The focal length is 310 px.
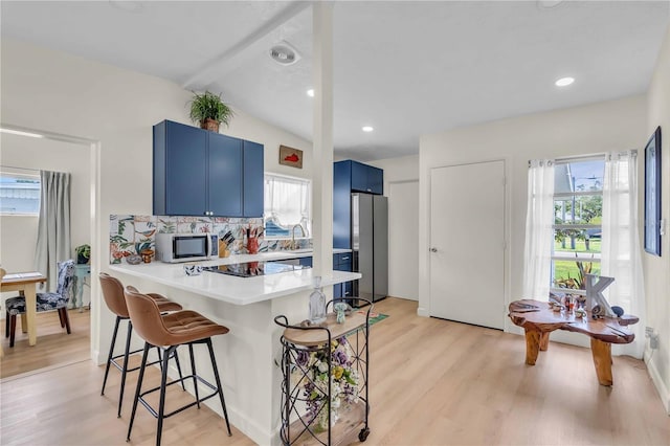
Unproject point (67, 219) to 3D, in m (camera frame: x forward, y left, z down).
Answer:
(4.55, 3.86, -0.05)

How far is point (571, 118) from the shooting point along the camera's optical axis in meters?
3.23

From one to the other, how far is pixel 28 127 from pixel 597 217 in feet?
16.9

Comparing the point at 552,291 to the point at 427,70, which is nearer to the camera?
the point at 427,70

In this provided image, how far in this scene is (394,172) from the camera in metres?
5.32

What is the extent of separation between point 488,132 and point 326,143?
262cm

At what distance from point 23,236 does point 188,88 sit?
3.28 metres

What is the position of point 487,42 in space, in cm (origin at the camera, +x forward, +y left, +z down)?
(230, -111, -132)

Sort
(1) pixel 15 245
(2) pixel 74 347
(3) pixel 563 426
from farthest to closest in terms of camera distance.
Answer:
(1) pixel 15 245 > (2) pixel 74 347 > (3) pixel 563 426

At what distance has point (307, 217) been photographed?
4.83 m

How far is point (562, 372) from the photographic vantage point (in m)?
2.64

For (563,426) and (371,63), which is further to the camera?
(371,63)

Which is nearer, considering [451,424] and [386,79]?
[451,424]

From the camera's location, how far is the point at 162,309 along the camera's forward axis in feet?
7.29

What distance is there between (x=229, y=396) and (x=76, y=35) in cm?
285

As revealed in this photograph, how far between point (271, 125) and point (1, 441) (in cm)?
369

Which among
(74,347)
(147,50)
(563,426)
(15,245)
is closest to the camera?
(563,426)

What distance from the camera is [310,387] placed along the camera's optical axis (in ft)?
5.64

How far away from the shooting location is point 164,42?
2508 mm

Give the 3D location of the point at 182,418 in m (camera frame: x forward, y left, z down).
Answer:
(2.03, 0.98, 1.26)

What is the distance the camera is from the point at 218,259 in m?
3.41

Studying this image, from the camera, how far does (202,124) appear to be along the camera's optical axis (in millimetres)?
3312

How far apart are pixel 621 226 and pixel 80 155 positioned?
6799mm
